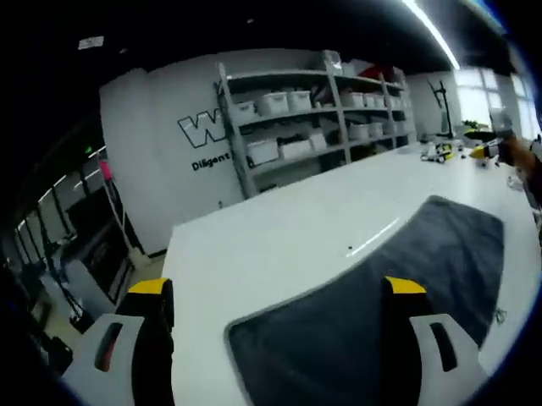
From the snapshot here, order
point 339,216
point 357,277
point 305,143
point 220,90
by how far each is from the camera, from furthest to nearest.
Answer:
point 305,143
point 220,90
point 339,216
point 357,277

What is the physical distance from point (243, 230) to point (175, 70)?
8.632 feet

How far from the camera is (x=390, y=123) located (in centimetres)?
278.3

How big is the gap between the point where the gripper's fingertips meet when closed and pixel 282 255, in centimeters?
31.4

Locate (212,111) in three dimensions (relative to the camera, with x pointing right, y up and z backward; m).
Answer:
(-0.855, 1.270, -2.158)

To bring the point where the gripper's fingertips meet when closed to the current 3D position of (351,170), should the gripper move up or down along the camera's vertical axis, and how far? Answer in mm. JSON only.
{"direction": "up", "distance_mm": 236}

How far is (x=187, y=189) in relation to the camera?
226.7 centimetres

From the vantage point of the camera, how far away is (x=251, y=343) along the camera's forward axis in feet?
0.719

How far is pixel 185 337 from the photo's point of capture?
0.235m

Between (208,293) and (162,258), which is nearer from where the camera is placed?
(208,293)

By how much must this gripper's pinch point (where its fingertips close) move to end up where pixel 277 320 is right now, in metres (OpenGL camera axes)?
(0.008, -0.149, -0.134)

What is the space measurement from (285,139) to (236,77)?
1.283 meters

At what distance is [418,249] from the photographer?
292 millimetres

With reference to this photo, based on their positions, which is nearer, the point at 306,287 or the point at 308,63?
the point at 306,287

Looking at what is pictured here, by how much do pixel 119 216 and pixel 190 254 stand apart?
6.573ft

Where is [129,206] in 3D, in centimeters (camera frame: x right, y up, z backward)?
(-187.8, -5.1, -179.4)

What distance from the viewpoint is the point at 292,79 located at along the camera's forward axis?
210.1 cm

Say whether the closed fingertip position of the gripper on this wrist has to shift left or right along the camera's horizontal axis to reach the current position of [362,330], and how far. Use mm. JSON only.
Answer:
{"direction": "right", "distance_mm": 136}

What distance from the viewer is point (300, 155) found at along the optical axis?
2.408m

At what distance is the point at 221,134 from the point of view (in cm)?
229.6

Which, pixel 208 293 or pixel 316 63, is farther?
pixel 316 63

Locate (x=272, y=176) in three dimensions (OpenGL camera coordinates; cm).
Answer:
(-2.5, 39.6, -266.7)

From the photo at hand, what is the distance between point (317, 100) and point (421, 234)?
2977 mm

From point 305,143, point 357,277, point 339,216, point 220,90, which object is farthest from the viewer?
point 305,143

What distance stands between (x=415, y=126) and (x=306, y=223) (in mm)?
5372

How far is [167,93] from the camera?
5.935ft

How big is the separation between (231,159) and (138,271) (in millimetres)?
2072
